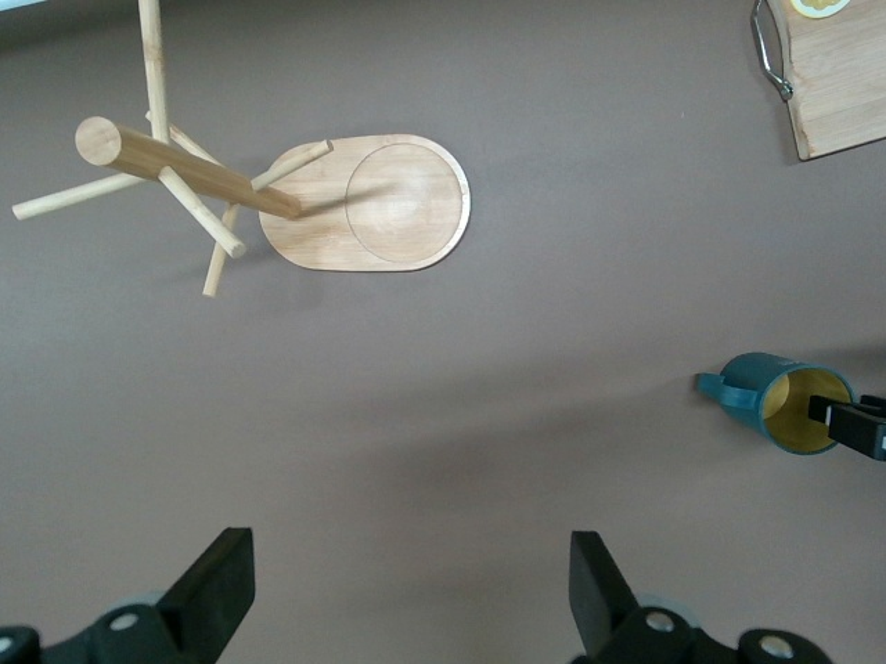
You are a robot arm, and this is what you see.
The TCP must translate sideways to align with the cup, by 284mm to the right.
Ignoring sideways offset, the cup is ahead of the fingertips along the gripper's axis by 297mm.
